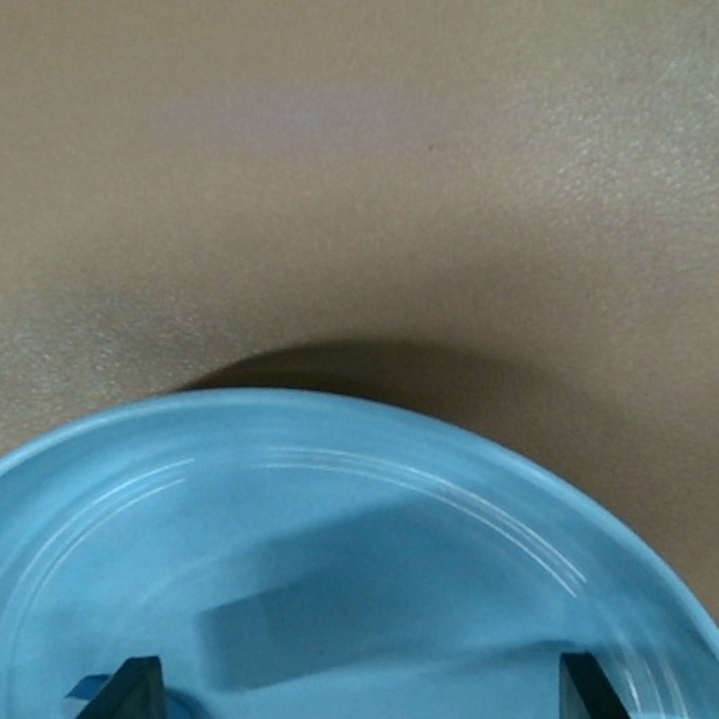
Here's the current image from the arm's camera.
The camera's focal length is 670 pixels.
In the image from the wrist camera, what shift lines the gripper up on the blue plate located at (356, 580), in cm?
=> left 0.1 cm and up 2.5 cm
